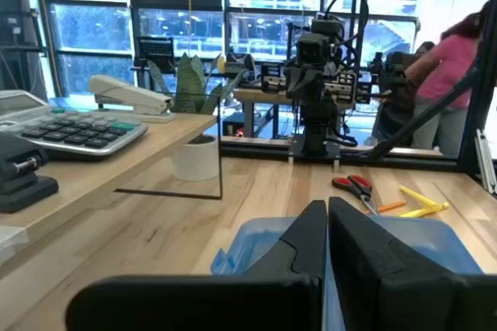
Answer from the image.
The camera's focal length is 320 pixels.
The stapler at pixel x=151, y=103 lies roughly 40 cm from the fingertips.
